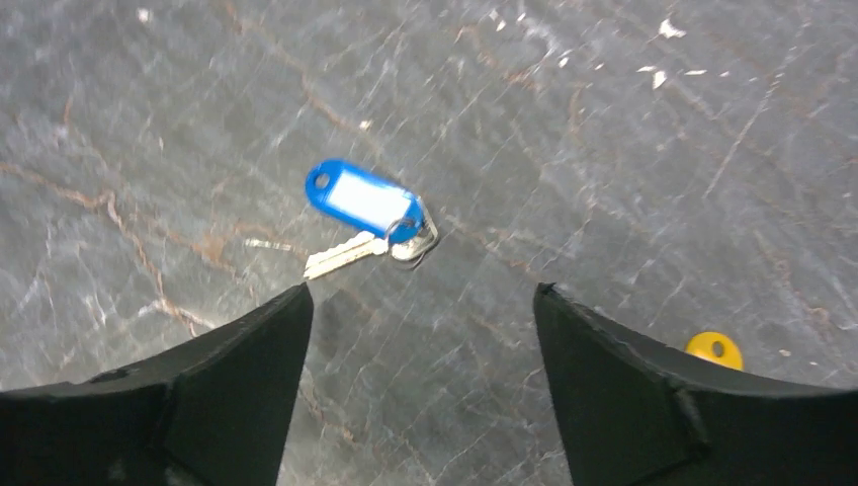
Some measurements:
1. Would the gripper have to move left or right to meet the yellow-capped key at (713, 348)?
right
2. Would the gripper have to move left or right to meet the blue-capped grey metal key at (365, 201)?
left
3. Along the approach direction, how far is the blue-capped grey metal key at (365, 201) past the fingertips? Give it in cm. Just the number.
3.8
